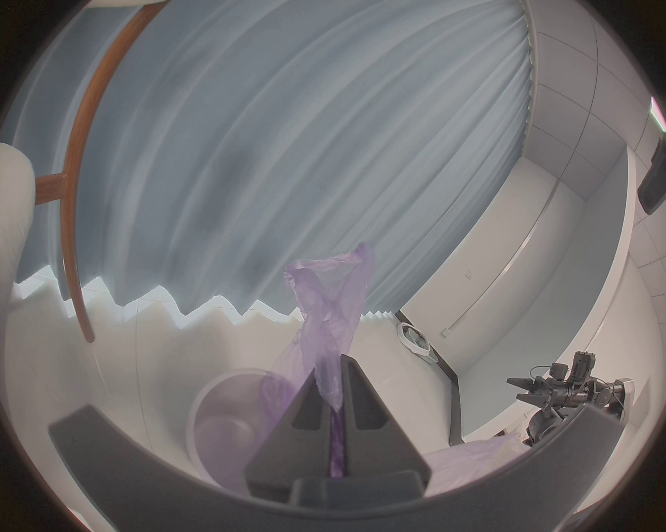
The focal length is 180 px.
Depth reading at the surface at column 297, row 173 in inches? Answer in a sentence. The camera's distance to the surface at column 297, row 173 comes out to 18.7 inches.
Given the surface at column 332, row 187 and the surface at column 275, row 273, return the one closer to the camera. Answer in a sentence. Looking at the surface at column 332, row 187 and the surface at column 275, row 273, the camera sits closer to the surface at column 332, row 187.
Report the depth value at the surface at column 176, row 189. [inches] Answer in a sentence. The surface at column 176, row 189 has a depth from the camera of 11.6 inches.
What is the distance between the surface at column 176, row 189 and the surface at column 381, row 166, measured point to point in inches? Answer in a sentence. The estimated distance from the surface at column 381, row 166 to the surface at column 176, row 189 is 24.3 inches.
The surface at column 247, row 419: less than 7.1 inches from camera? No.
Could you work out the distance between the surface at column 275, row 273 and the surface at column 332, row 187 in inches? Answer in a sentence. As the crow flies, the surface at column 275, row 273 to the surface at column 332, row 187 is 12.7 inches.
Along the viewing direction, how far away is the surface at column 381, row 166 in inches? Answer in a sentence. From the look of it, the surface at column 381, row 166 is 22.9 inches from the camera.
